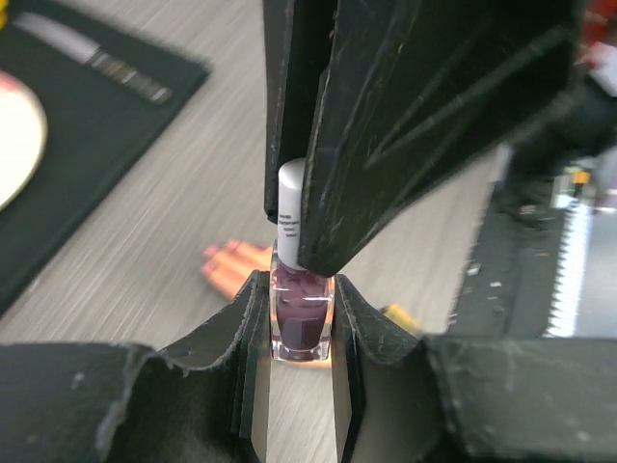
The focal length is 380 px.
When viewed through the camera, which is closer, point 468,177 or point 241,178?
point 241,178

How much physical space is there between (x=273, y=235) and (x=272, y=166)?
0.300 metres

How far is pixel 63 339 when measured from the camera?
1.090ft

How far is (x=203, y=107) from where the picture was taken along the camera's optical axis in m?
0.459

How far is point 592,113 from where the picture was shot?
0.374 metres

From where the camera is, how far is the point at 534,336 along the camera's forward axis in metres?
0.395

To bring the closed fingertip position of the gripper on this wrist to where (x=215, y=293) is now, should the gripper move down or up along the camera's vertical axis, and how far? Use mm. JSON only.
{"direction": "down", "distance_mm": 40}

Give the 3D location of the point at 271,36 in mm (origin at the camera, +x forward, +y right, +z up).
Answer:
(88, -9, 46)

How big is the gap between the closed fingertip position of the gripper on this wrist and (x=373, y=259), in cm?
26.9

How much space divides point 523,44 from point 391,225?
356 millimetres

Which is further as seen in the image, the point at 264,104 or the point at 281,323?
the point at 264,104

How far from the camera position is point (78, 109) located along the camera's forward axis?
0.422 meters

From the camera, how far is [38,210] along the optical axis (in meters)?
0.367

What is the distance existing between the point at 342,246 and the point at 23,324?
1.173 feet

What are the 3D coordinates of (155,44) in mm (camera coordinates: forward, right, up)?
(474, -194, 238)

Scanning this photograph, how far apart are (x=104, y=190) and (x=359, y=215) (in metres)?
0.368

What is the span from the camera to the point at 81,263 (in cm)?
36.1

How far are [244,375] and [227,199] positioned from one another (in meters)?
0.353

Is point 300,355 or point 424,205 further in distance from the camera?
point 424,205

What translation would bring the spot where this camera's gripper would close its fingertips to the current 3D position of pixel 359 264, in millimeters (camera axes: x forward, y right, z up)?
(255, 56, -15)

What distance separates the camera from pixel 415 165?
0.094m

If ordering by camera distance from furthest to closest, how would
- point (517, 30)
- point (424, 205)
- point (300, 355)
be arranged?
1. point (424, 205)
2. point (300, 355)
3. point (517, 30)

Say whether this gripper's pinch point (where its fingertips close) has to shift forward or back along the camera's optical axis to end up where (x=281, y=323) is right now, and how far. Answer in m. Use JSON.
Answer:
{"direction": "back", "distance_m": 0.032}

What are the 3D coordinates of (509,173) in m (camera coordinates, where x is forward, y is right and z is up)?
(0.480, 0.256, 0.077)

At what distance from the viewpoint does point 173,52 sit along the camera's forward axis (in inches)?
18.54

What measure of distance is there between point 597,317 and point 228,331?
478mm

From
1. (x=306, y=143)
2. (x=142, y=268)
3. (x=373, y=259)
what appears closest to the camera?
(x=306, y=143)
